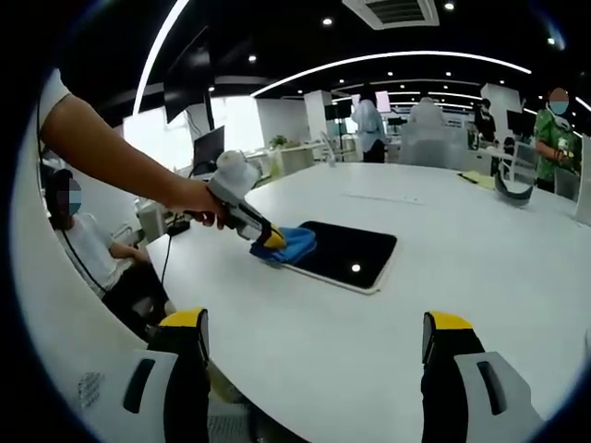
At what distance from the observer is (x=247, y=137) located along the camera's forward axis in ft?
15.820

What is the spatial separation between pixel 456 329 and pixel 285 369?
0.175 meters

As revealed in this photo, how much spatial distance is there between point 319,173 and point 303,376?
3.236 feet

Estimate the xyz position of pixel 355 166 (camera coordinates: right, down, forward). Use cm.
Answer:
(28.3, -36.0, 109.7)

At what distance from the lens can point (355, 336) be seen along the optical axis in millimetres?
195

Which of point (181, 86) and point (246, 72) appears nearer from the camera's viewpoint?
point (181, 86)

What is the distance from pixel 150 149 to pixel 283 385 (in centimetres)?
481.1

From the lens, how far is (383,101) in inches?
91.29

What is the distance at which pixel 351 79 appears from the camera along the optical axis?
4340mm

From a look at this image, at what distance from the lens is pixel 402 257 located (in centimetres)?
30.5

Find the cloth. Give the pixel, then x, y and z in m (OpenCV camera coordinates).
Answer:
(291, 245), at (-0.030, 0.034, 0.368)

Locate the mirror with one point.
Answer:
(346, 254)

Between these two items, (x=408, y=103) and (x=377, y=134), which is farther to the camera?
(x=408, y=103)

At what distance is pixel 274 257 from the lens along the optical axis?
0.344m

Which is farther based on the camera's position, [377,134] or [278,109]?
[278,109]

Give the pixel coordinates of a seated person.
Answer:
(92, 250)

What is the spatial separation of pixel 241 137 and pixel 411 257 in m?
5.413

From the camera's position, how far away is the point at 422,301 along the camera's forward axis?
215 mm

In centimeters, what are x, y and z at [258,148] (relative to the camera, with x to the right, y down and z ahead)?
(-140.6, -225.0, 510.6)

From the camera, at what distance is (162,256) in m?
0.448
